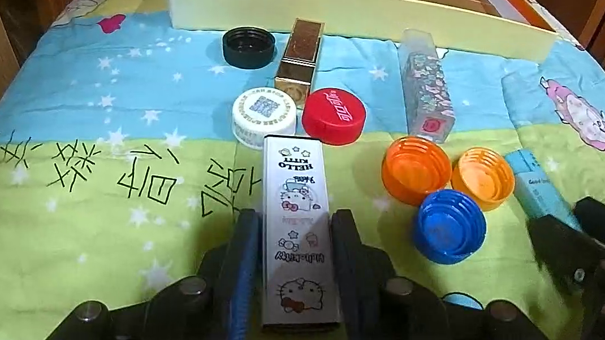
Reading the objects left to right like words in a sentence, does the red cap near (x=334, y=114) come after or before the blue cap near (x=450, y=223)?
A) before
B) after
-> A
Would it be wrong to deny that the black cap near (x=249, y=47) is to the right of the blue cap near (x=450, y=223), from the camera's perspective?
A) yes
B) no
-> B
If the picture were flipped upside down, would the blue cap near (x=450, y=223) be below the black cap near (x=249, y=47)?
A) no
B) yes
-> A
